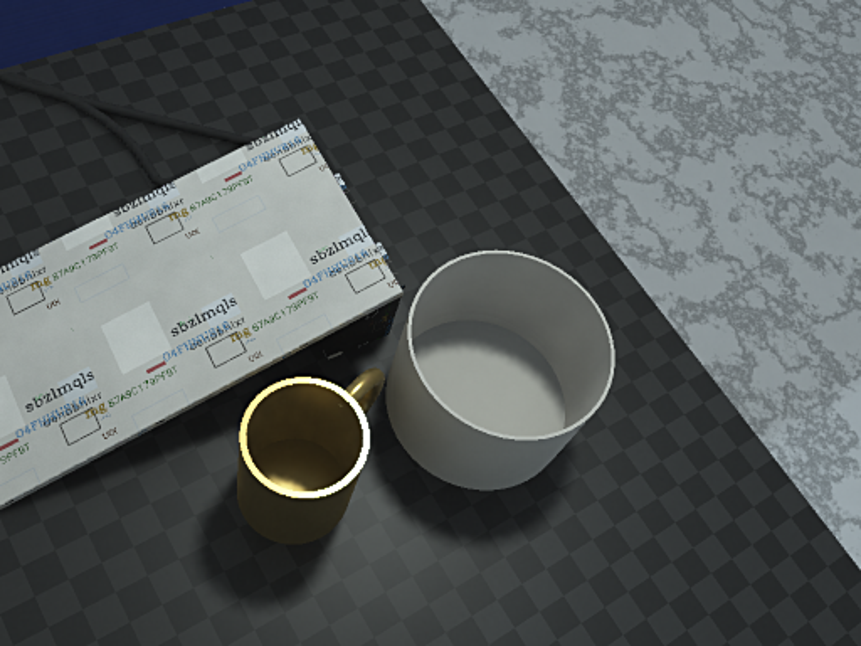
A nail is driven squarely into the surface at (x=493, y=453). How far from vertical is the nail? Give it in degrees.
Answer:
90°.
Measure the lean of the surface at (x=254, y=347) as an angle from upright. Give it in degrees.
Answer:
73°.
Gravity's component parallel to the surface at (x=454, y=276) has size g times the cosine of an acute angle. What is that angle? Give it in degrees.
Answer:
0°.
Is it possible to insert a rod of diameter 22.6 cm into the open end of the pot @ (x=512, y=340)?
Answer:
No.
